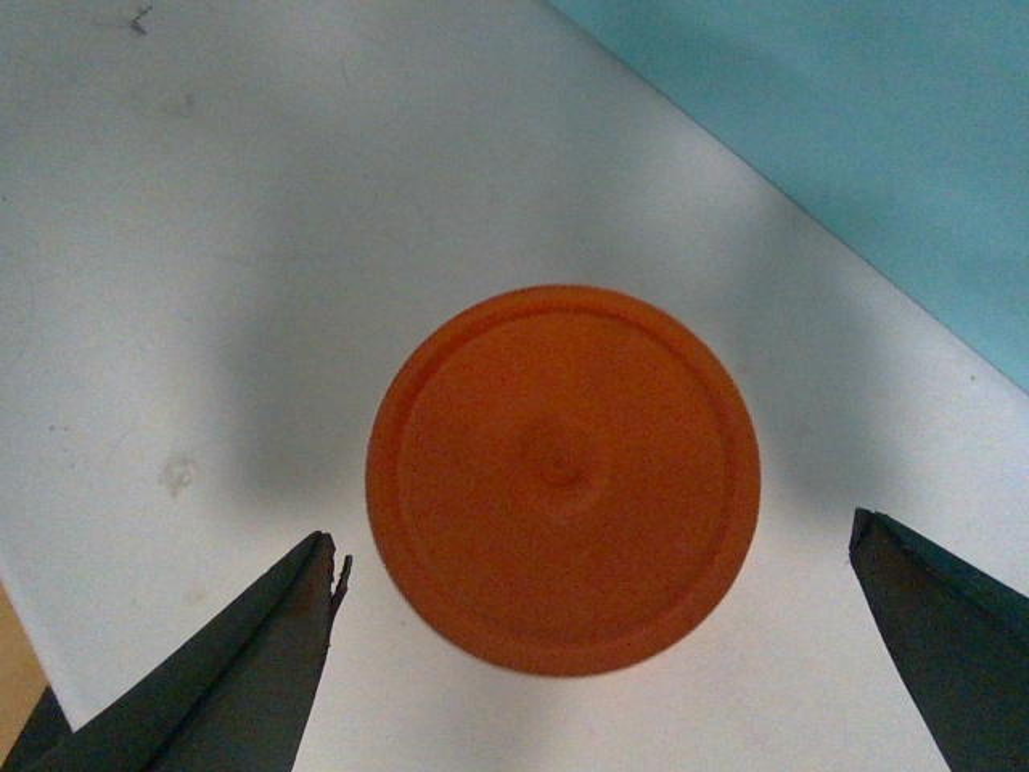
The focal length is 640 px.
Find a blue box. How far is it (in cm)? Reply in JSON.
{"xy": [869, 129], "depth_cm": 12.8}
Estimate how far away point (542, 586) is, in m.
0.07
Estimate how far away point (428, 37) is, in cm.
19.1
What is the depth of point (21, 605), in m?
0.15
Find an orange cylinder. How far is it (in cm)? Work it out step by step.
Pixel: (565, 476)
Edges: (367, 481), (759, 481)
Apparent span = 759 - 367 = 392 px
Physical span ≈ 4.5 cm
Distance from the camera = focal length · physical span / apparent span = 640 · 4.5 / 392 = 7.3 cm
